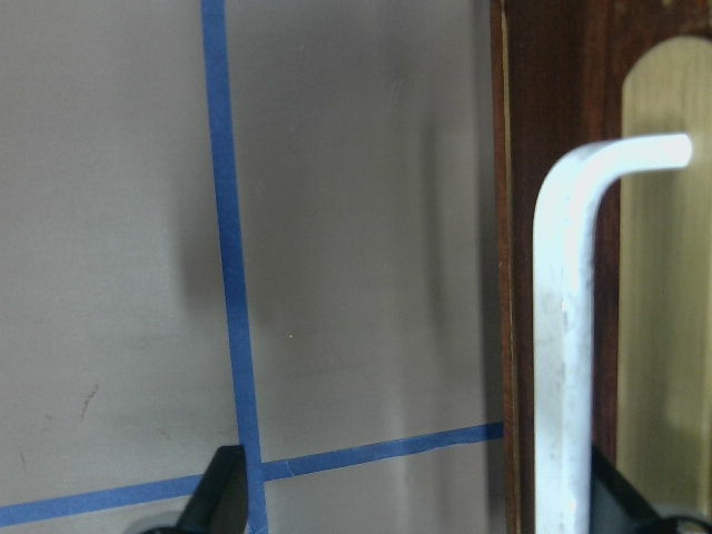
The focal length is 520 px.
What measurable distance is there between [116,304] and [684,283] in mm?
220

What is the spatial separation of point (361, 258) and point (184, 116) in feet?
0.35

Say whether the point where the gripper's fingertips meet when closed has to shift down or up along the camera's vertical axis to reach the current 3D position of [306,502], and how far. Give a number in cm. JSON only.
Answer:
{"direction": "down", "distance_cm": 6.5}

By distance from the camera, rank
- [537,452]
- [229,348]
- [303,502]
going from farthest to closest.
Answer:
[303,502] > [229,348] > [537,452]

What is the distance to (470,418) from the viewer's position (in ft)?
0.95

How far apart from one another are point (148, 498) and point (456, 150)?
0.23 meters

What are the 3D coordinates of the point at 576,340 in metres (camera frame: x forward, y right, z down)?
(0.128, 0.054, 0.018)

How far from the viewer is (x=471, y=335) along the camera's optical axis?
0.28m

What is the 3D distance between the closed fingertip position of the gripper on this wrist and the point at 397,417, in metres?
0.12

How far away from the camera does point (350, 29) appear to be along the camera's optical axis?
9.61 inches

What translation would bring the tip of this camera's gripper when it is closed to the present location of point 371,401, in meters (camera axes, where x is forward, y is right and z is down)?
(0.113, -0.006, 0.012)

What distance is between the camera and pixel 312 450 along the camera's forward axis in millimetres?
268

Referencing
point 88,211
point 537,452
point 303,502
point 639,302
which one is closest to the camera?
point 537,452

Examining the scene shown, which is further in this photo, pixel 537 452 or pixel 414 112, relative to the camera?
pixel 414 112

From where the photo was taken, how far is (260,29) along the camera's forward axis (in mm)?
234

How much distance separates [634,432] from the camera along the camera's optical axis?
0.525 ft

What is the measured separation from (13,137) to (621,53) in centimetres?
23.6

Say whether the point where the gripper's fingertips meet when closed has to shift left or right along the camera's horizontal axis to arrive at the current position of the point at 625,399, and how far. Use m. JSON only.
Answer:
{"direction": "right", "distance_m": 0.072}

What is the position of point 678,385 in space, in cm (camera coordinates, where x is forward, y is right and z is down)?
(14.6, 9.0, 3.3)

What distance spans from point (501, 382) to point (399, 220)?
11.1 cm

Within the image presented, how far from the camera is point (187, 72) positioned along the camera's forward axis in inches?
8.98

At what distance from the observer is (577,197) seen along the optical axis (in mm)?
129

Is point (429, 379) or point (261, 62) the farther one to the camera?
point (429, 379)

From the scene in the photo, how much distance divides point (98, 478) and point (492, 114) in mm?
264

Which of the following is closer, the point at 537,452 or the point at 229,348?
the point at 537,452

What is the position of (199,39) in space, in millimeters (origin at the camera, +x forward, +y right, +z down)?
(228, -70, -101)

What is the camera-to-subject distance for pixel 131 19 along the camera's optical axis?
8.65 inches
